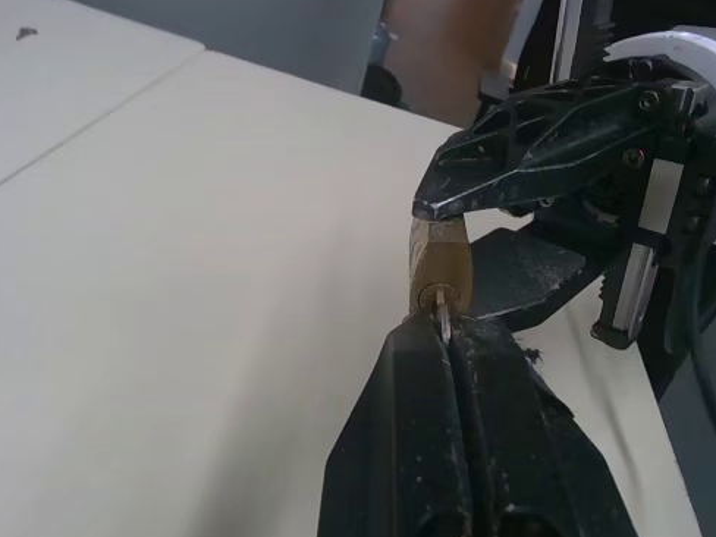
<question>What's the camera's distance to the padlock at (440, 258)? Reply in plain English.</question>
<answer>The padlock at (440, 258) is at a depth of 10.4cm.</answer>
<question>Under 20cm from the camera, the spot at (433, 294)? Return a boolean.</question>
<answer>true</answer>
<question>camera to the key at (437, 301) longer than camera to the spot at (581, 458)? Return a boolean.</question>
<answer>true</answer>
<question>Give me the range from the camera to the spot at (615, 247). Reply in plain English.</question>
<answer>From the viewpoint of this photo, the spot at (615, 247) is 15.2cm away.</answer>
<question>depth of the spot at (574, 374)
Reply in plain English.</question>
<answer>Relative to the camera, the spot at (574, 374) sits at a depth of 31.6cm.</answer>
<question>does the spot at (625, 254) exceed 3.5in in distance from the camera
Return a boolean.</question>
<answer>true</answer>
